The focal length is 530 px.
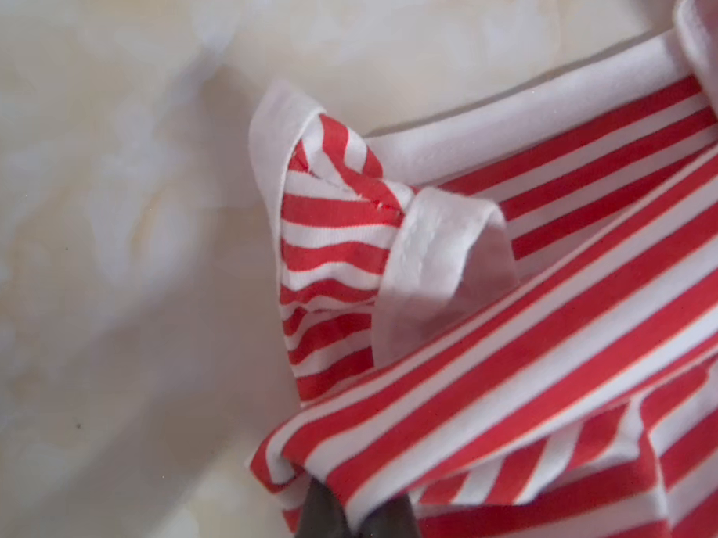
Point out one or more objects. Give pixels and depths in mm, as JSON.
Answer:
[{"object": "white-trimmed shoulder straps", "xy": [402, 243], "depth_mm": 106}]

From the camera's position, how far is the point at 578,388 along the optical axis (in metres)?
0.098

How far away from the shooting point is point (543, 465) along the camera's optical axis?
11.1cm

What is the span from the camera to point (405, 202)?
109 millimetres

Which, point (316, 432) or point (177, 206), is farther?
point (177, 206)

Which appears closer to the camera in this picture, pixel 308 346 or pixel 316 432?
pixel 316 432

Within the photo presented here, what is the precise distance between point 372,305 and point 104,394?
62mm

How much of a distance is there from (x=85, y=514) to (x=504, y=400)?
0.093 m

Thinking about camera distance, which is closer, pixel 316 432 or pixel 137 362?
pixel 316 432

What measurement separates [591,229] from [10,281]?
0.137 meters

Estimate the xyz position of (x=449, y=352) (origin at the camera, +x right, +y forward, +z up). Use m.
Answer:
(0.016, 0.096, -0.013)

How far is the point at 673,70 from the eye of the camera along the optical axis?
145 mm

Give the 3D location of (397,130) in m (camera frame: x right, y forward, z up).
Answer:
(0.010, 0.130, 0.033)

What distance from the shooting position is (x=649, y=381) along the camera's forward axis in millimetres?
107

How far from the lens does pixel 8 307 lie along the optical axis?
4.47 inches

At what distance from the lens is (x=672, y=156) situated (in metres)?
0.141

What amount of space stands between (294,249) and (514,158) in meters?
0.065

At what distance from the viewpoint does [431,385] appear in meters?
0.092
